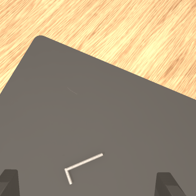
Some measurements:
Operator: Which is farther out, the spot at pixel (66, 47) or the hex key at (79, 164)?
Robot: It would be the spot at pixel (66, 47).
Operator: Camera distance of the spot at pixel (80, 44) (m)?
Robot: Approximately 0.330 m.
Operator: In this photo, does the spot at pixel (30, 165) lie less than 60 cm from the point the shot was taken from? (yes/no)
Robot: Yes.
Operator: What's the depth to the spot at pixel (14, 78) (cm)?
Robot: 30.1 cm from the camera.
